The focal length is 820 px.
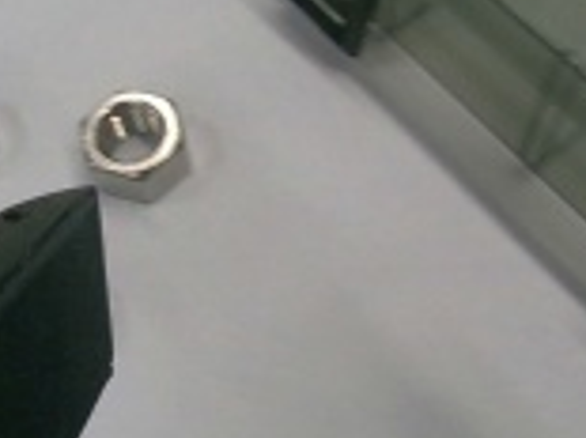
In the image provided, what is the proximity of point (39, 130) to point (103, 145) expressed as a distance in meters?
0.02

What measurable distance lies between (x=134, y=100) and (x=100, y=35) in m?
0.03

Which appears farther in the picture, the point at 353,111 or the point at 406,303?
the point at 353,111

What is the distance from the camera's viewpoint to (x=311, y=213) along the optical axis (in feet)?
0.58

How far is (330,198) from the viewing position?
0.18 metres

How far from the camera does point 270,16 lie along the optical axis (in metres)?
0.20

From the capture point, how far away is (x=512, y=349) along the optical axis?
0.16 metres

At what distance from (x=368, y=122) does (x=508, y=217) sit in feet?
0.13

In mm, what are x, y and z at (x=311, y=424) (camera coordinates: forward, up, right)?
(160, -40, 4)

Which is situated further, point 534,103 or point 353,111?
point 353,111

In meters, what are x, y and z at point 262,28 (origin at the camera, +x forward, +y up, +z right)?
(0.200, 0.047, -0.007)

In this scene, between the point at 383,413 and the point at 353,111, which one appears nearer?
the point at 383,413

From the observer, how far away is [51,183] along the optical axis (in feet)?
0.60

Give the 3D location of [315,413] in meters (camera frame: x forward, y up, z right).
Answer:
(0.161, -0.038, 0.005)

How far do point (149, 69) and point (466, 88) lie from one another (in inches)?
2.93

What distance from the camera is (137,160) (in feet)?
0.61

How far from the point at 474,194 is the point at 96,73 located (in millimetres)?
92

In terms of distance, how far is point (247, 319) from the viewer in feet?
0.55

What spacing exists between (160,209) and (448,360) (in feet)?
0.23

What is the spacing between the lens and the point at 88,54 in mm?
199

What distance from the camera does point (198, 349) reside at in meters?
0.17
